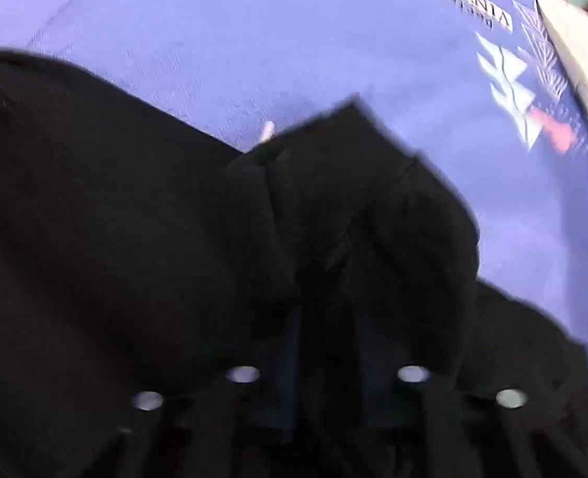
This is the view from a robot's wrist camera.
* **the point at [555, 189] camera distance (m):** 0.21
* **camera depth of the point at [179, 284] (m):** 0.11
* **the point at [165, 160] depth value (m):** 0.13
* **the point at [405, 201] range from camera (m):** 0.16
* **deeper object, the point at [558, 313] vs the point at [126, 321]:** point at [558, 313]
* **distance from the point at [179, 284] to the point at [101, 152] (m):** 0.07
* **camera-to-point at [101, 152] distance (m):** 0.12
